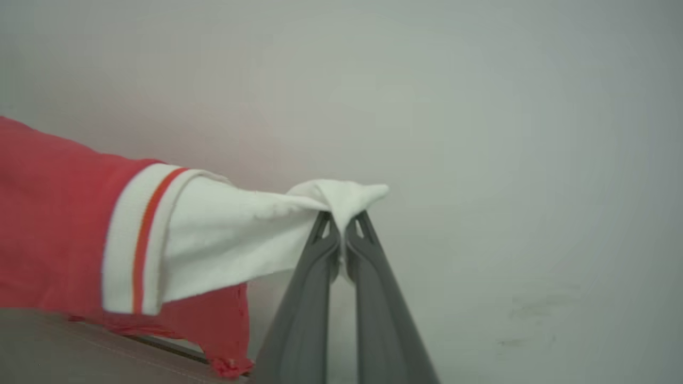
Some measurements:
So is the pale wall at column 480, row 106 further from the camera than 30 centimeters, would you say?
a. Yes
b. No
b. No
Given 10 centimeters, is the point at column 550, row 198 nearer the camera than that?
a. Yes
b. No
b. No
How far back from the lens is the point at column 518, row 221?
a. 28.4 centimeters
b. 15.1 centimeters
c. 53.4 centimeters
a. 28.4 centimeters
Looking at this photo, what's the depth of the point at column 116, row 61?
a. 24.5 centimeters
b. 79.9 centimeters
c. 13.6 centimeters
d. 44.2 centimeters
a. 24.5 centimeters
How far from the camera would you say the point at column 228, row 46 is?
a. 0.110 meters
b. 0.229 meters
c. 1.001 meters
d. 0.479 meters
b. 0.229 meters
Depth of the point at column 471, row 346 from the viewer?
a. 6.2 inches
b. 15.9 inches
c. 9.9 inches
b. 15.9 inches
